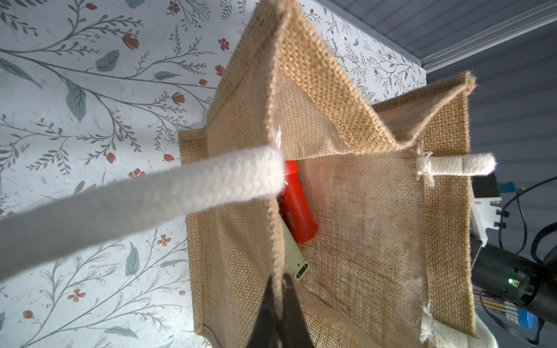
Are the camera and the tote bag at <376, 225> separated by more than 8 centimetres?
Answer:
yes
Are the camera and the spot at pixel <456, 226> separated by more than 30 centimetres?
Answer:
no
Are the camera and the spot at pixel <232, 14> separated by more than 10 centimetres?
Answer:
yes
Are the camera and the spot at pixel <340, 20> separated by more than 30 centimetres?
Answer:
yes
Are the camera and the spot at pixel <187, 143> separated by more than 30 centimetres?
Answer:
no
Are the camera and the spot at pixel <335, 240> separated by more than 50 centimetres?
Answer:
no
